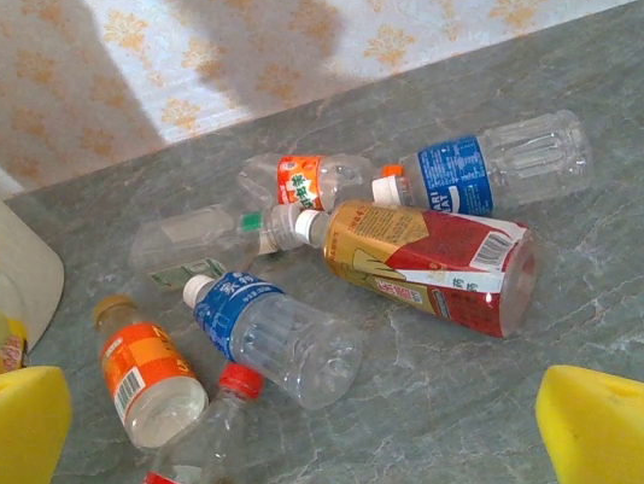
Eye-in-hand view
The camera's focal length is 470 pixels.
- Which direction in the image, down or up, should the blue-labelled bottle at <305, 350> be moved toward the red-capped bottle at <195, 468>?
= down
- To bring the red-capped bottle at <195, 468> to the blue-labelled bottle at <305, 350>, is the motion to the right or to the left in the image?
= right
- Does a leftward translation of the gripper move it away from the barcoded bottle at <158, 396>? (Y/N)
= N.
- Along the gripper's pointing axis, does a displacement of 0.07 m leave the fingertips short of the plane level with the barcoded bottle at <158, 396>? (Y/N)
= Y.
